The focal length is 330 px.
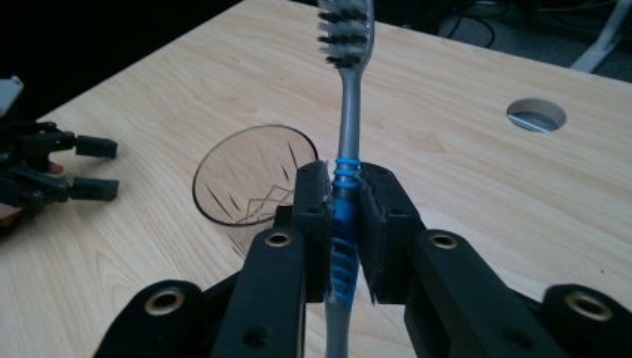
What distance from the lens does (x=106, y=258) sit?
29.7 cm

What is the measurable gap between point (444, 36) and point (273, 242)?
1.817 m

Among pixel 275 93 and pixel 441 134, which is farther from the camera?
pixel 275 93

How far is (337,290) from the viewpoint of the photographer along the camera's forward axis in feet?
0.322

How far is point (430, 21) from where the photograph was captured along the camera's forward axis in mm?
1571

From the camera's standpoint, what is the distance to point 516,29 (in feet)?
5.048

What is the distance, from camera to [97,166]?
385 millimetres

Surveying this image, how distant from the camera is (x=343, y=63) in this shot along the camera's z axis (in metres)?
0.099

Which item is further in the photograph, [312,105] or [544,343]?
[312,105]

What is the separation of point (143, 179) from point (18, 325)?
0.161 meters

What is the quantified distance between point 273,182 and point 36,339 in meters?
0.233

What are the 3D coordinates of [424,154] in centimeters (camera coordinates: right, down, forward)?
(10.3, -2.3, 30.6)

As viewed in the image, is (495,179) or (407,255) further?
(495,179)

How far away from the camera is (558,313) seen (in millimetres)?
55

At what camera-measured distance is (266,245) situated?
0.231 feet

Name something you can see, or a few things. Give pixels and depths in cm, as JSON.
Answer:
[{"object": "toothbrush", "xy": [345, 217], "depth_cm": 9.7}]

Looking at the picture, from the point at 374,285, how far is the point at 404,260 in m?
0.010

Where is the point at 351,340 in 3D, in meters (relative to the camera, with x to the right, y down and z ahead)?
(0.024, 0.109, 0.216)
